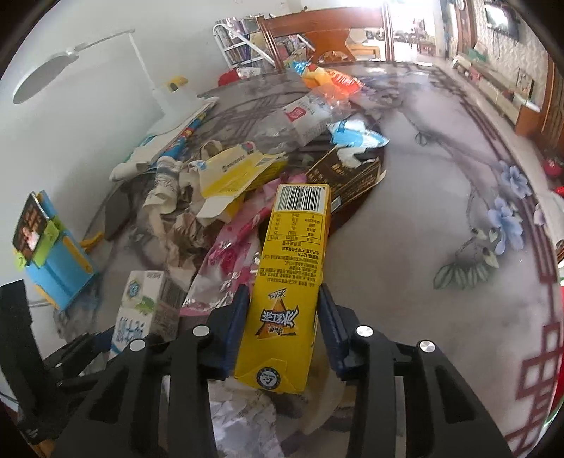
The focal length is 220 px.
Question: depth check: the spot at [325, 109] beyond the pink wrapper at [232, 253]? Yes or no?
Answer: Yes.

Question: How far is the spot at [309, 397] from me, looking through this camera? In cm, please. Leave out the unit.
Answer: 12.6

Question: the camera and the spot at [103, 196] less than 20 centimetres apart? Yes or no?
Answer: No.

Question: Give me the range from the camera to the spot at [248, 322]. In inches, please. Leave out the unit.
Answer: 4.2

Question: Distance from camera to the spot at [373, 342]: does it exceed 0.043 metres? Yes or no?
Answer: Yes.

